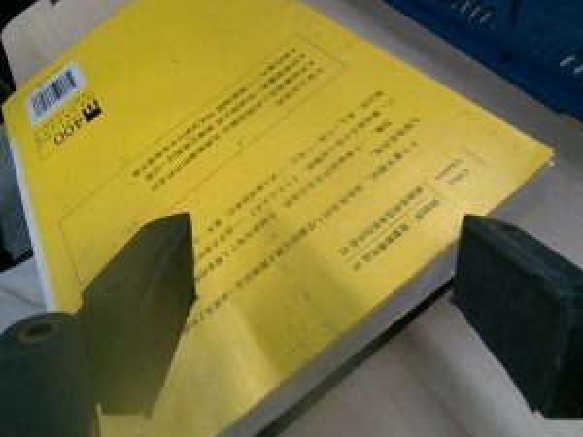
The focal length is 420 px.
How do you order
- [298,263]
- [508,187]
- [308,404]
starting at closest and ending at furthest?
[508,187], [298,263], [308,404]

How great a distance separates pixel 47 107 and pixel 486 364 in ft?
0.740

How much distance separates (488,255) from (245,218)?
79mm

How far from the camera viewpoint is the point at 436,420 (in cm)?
13.6

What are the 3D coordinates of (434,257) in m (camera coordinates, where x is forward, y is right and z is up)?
(0.098, 0.033, -0.009)

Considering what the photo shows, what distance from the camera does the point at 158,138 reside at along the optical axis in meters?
0.172

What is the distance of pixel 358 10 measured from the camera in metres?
0.250

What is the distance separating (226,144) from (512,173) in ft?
0.319

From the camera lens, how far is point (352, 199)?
129mm

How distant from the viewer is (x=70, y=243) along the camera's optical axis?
6.28 inches

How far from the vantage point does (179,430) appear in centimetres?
11.4

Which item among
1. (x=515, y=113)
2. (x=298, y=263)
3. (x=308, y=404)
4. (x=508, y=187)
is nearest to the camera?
(x=508, y=187)

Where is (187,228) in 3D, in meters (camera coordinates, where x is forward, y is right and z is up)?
(0.091, -0.022, -0.002)

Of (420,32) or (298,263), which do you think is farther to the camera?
(420,32)

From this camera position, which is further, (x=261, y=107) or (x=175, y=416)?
(x=261, y=107)

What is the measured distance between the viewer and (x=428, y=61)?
0.213 metres

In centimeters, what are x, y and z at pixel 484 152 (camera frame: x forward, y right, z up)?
(11.9, 5.4, 1.9)

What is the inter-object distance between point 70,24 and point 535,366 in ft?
1.436

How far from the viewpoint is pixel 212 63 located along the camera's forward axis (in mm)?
183

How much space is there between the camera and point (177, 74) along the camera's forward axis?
0.615 feet

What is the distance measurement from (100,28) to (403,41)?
0.166m

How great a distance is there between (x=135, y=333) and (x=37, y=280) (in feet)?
0.953
